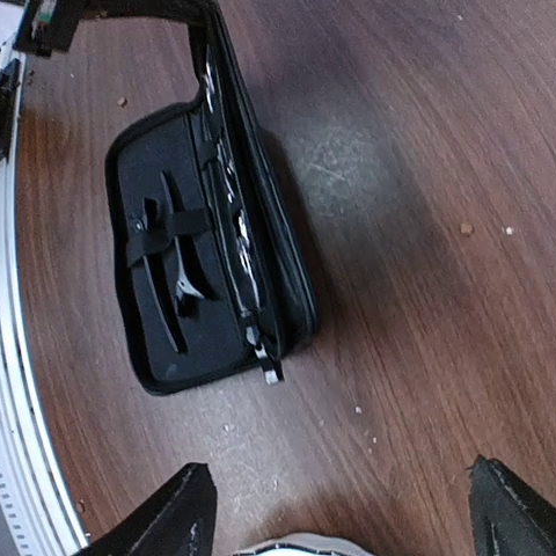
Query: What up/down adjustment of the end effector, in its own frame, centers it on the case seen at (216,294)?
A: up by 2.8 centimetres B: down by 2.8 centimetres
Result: B: down by 2.8 centimetres
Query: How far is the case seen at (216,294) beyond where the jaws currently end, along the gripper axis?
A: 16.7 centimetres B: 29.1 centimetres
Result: A: 16.7 centimetres
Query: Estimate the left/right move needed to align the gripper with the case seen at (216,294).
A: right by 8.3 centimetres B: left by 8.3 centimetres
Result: B: left by 8.3 centimetres
